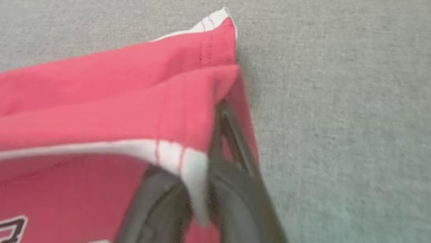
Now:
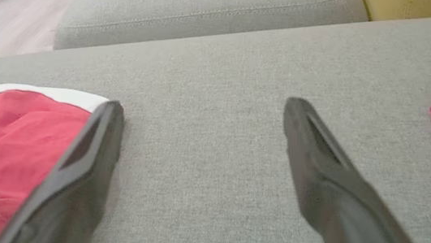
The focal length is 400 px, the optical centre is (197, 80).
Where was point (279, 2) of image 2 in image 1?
out of view
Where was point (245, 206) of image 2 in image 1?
out of view
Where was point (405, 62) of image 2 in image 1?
out of view
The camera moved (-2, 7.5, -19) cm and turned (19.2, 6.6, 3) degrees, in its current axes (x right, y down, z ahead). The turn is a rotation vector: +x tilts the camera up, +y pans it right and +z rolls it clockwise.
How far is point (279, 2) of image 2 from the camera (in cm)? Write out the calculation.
Same point in image 1: out of view, so can't triangulate
Depth: about 64.1 cm
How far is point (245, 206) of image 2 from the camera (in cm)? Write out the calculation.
Same point in image 1: out of view, so can't triangulate
Depth: about 25.7 cm
